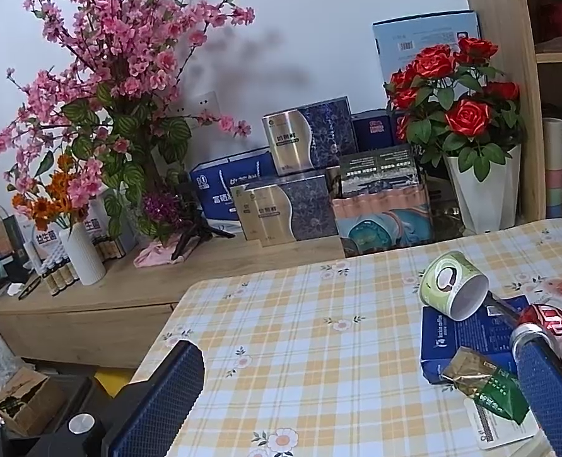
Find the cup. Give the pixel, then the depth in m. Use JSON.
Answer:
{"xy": [451, 285], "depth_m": 0.437}

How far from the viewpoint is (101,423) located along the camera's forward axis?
74 mm

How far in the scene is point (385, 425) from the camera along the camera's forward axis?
397 millimetres

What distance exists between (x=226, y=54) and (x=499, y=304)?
3.214ft

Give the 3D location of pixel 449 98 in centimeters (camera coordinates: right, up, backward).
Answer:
(29.0, 23.4, -61.3)

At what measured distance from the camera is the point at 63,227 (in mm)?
1115

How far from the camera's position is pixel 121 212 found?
125.3cm

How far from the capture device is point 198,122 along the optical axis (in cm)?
108.8

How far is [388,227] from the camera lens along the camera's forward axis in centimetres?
77.4

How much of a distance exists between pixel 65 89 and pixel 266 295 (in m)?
0.722

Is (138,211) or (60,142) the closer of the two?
(60,142)

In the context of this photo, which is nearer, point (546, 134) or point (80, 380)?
point (546, 134)

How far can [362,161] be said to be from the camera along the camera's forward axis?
2.985ft

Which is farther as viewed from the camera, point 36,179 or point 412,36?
point 36,179

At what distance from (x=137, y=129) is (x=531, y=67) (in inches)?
38.82

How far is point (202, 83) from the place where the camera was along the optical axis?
3.655 ft

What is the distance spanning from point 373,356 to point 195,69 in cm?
97.2

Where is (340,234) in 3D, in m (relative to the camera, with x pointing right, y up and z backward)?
(0.125, -0.013, -0.816)
